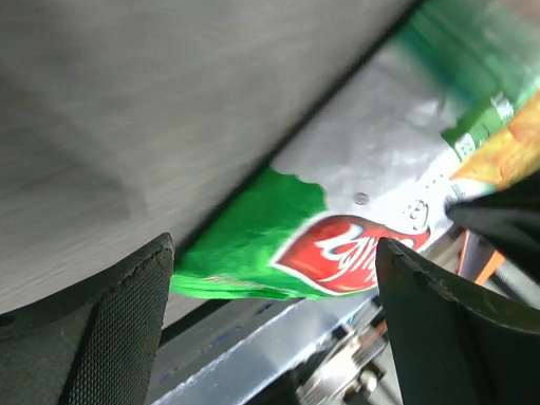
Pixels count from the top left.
### what is distance of the point at (434, 37) to the camera
Reply in plain English.
0.166 m.

### Depth reading at the point at (63, 134)? Reply in plain English.
About 0.111 m from the camera.

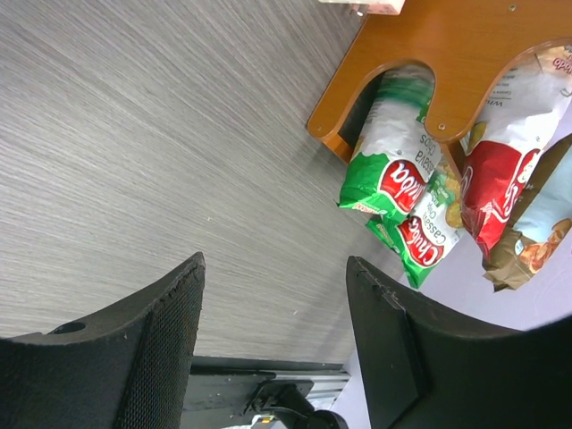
### what is distance of the point at (297, 250) to the camera
Reply in plain English.
0.526 m.

### Depth reading at the point at (533, 99)? Reply in plain English.
About 0.313 m from the camera.

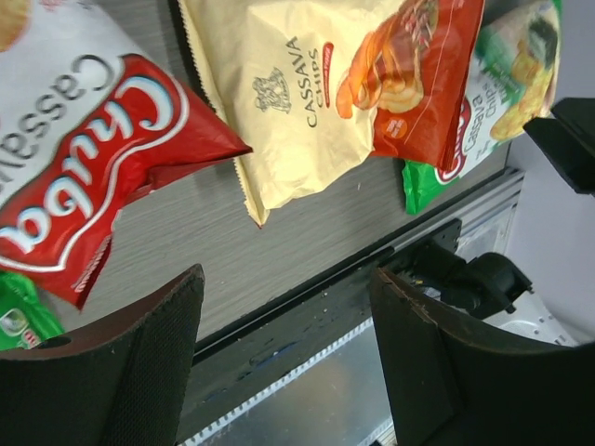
### what is distance of the point at (298, 212) to the camera
Reply in plain English.
0.396 m.

### Depth reading at the point at (373, 59)? Reply in plain English.
About 0.303 m from the camera.

